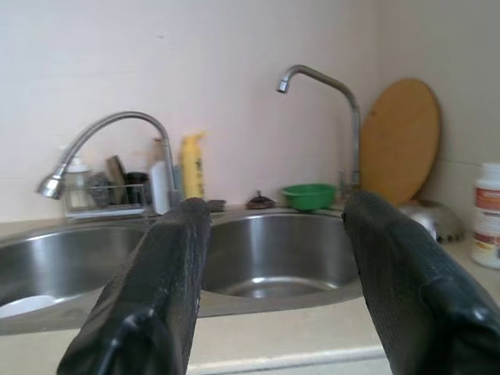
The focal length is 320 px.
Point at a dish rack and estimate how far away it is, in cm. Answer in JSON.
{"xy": [120, 201], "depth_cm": 78.5}
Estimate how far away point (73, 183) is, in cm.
79.5
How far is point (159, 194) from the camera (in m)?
0.784
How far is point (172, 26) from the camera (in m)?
0.808
